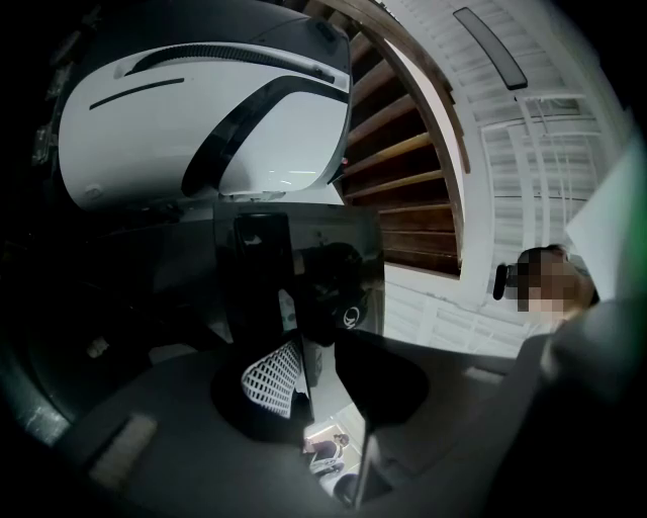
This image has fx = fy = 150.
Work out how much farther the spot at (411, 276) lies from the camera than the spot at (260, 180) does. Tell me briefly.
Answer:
by 118.6 cm
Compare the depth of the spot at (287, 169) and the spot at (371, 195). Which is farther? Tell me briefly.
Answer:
The spot at (371, 195), I'd say.
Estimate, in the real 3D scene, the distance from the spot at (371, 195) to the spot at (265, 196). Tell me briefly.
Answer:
I'd say 116.1 cm.
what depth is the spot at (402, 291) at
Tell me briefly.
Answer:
Estimated at 171.7 cm.
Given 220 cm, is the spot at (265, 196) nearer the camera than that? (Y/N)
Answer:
Y.
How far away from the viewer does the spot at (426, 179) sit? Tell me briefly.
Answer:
That's 103.5 cm.
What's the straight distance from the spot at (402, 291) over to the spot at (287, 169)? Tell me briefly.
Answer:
roughly 186.8 cm
